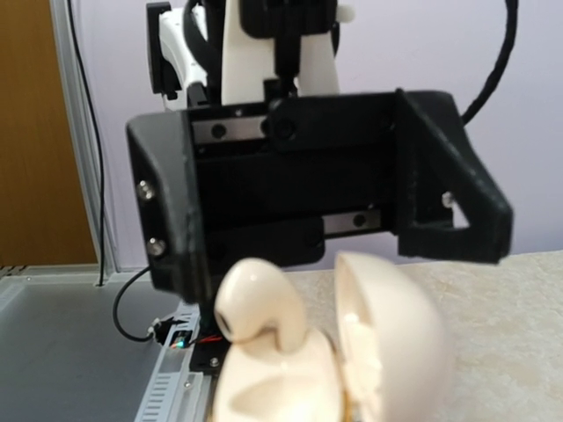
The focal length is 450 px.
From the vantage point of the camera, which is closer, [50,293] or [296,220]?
[296,220]

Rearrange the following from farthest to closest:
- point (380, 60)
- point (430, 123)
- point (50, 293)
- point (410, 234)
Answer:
point (50, 293) → point (380, 60) → point (410, 234) → point (430, 123)

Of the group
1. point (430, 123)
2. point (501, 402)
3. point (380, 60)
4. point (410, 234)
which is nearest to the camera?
point (430, 123)

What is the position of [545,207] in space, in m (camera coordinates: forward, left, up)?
(0.806, -0.530, 0.008)

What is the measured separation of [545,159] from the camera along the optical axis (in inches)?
30.45

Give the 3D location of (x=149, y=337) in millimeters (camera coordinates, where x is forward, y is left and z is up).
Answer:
(628, 186, -183)

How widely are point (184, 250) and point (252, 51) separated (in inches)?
4.22

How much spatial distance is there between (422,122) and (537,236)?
83.1cm

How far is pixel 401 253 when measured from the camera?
184mm

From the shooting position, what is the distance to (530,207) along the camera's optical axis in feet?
2.64

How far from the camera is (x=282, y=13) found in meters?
0.15

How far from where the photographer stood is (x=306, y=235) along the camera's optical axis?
7.02 inches

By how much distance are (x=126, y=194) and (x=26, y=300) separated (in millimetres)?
271

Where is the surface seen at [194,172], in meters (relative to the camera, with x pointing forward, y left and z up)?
(0.120, 0.022, 0.010)

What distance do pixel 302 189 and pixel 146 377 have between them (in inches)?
18.40

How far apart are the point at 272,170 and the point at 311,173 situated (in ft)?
0.05

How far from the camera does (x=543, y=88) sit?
28.64 inches

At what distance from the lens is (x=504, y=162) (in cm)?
77.6

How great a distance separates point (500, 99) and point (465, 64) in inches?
3.70

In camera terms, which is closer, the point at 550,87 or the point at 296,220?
the point at 296,220

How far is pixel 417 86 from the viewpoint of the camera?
731 millimetres

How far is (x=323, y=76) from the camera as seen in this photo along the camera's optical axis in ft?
0.60

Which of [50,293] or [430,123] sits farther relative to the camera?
[50,293]
